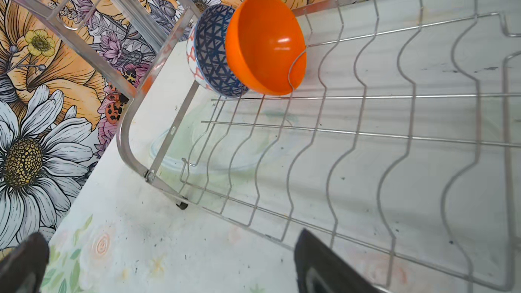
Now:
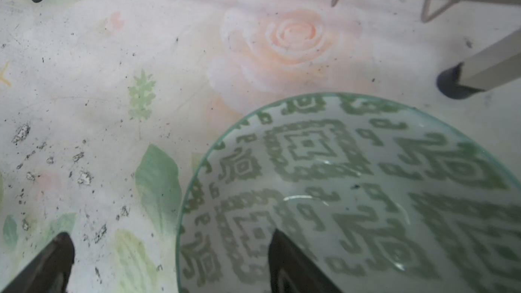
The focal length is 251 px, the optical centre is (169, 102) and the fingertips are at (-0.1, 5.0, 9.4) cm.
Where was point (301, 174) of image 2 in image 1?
out of view
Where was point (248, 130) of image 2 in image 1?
out of view
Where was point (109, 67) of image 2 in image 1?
[231, 274]
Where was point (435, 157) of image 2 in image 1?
out of view
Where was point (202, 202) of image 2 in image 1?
out of view
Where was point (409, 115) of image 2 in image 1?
out of view
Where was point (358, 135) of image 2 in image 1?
out of view
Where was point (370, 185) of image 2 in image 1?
out of view
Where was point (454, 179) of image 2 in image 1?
out of view
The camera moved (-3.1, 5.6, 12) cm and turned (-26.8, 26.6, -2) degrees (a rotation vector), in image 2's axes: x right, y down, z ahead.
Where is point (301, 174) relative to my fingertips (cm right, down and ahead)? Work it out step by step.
Match in image 1: out of view, so can't triangulate
Estimated depth ≈ 13.5 cm
Right of the camera ≈ 7.1 cm
Down from the camera ≈ 3.6 cm
Offset = (right, down, depth) − fingertips = (7.1, 3.6, 13.5) − (-0.1, 5.0, 9.4) = (7.2, -1.4, 4.1) cm
Would the fingertips close on that exact spot? no
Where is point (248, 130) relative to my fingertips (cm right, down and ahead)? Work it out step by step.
Match in image 1: out of view, so can't triangulate
Estimated depth ≈ 11.0 cm
Right of the camera = (x − centre x) × depth / focal length = (248 − 169) × 11.0 / 251 = 3.5 cm
Down from the camera = (y − centre y) × depth / focal length = (130 − 102) × 11.0 / 251 = 1.2 cm
Offset = (right, down, depth) − fingertips = (3.5, 1.2, 11.0) − (-0.1, 5.0, 9.4) = (3.6, -3.8, 1.6) cm
Would the fingertips close on that exact spot? no
